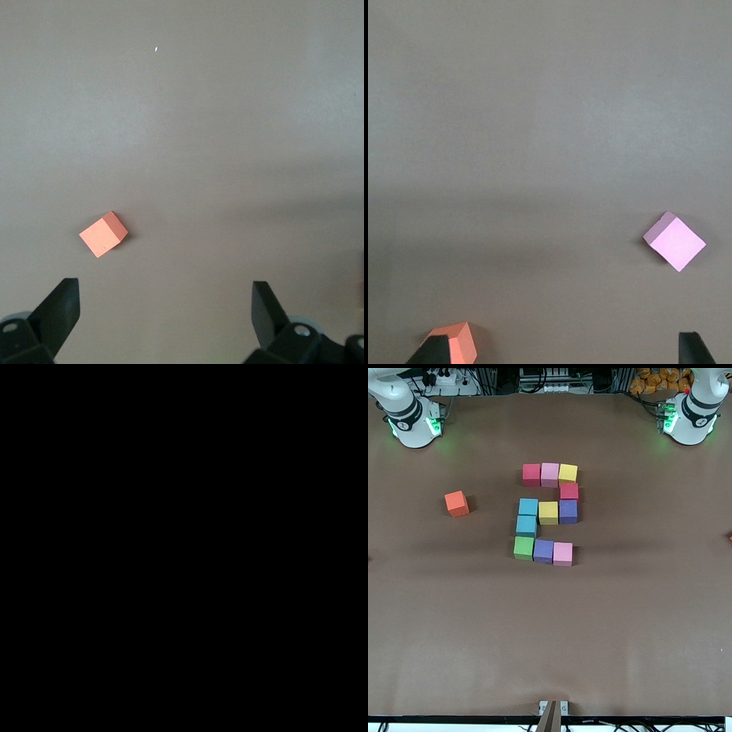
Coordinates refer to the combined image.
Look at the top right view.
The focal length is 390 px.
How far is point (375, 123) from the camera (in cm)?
60.4
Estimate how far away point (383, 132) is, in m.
0.61
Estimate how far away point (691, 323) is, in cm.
65.2
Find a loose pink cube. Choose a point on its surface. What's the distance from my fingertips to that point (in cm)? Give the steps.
Where the fingertips would meet: pixel (565, 338), depth ≈ 16.4 cm
Loose pink cube: pixel (674, 240), depth ≈ 57.4 cm
Forward = object depth − fingertip depth = 57.4 − 16.4 = 41.0 cm
Right of the fingertips ≈ 13.4 cm
Down from the fingertips ≈ 0.4 cm
Straight-line distance = √(forward² + right² + down²) = √(41.0² + 13.4² + 0.4²) = 43.1 cm
